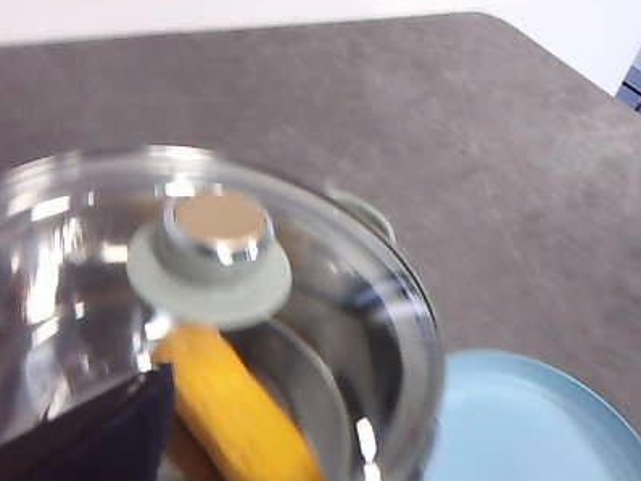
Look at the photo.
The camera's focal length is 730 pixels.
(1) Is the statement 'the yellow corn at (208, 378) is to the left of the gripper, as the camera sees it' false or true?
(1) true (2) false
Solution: 1
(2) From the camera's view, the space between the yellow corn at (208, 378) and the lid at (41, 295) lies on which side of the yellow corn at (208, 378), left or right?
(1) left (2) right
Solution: 1
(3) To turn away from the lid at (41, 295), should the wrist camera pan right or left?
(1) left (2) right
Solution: 2
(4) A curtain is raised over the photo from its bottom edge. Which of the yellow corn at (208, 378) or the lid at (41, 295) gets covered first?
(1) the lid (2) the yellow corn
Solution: 2
